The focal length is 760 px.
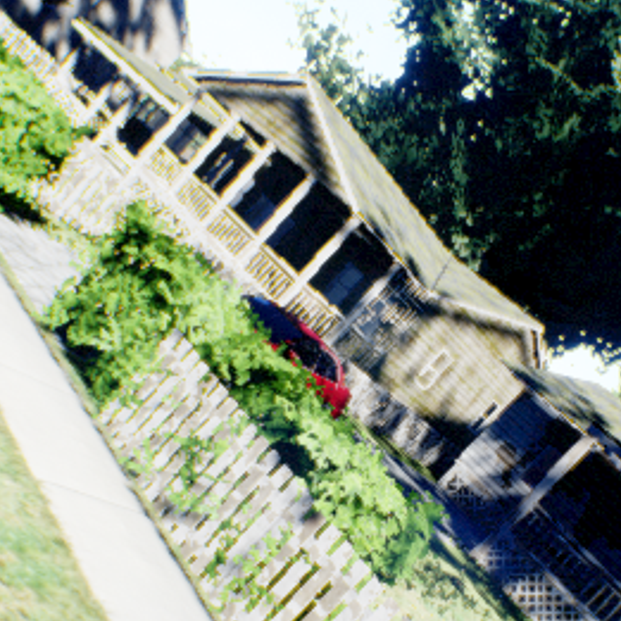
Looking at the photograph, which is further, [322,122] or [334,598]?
[322,122]

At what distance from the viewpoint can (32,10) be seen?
4662cm

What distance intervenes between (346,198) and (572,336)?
55.3m

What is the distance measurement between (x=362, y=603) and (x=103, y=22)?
48.4 metres

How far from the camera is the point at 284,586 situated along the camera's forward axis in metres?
5.68

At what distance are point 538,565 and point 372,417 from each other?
8070 millimetres

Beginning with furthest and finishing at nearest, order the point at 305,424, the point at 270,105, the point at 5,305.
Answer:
the point at 270,105 > the point at 5,305 > the point at 305,424

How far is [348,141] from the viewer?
2500 centimetres

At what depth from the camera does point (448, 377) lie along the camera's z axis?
27.9 metres

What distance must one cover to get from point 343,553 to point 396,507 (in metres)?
0.56

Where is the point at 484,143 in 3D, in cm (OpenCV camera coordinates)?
(1445, -1314, 6377)

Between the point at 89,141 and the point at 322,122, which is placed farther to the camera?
the point at 89,141

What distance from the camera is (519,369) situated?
79.5 ft

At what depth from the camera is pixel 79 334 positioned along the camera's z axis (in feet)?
28.6

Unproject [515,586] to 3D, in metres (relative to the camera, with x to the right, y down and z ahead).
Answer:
(5.42, 7.30, 18.77)

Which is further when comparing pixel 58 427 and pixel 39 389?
pixel 39 389

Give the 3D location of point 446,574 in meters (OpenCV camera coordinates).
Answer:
(2.62, 5.09, 13.85)

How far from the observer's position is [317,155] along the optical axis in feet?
78.7

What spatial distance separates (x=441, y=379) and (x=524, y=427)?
14.6ft

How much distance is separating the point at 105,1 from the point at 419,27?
82.1 feet

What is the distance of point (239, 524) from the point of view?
615cm

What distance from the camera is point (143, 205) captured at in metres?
9.17

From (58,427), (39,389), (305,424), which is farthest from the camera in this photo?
(39,389)
